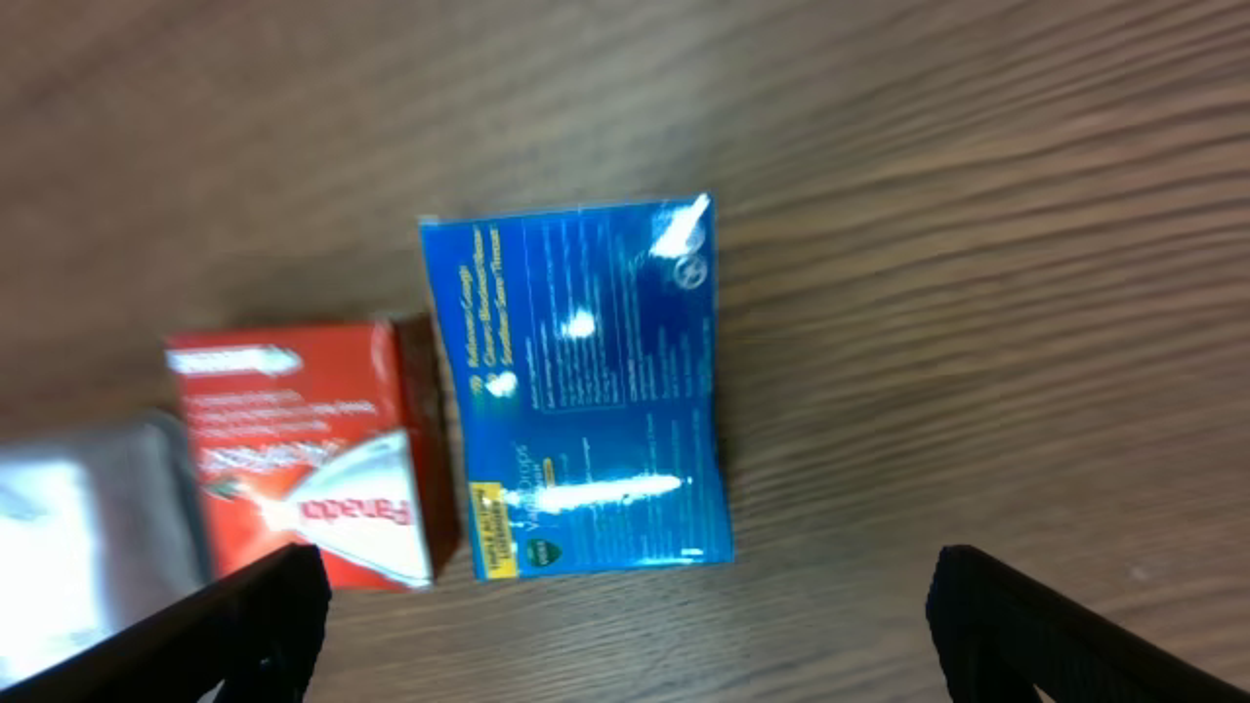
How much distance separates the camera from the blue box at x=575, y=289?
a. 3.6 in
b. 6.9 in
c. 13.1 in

b

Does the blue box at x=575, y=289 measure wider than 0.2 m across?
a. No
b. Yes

a

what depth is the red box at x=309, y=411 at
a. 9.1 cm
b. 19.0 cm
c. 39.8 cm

b

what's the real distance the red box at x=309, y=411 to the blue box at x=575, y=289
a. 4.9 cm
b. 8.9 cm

b

